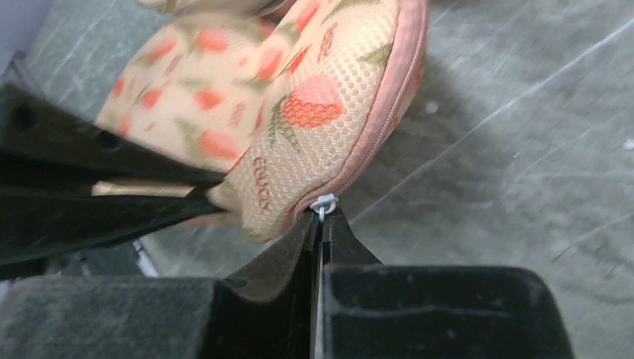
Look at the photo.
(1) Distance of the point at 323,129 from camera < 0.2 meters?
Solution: Yes.
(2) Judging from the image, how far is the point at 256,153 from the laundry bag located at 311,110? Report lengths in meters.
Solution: ~0.034 meters.
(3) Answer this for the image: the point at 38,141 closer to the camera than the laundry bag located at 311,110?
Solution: Yes.
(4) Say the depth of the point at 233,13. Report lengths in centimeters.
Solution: ~29.7 centimeters.
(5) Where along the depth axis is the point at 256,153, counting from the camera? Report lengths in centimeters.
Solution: ~16.5 centimeters.
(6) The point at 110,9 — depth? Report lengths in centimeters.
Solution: ~47.3 centimeters.
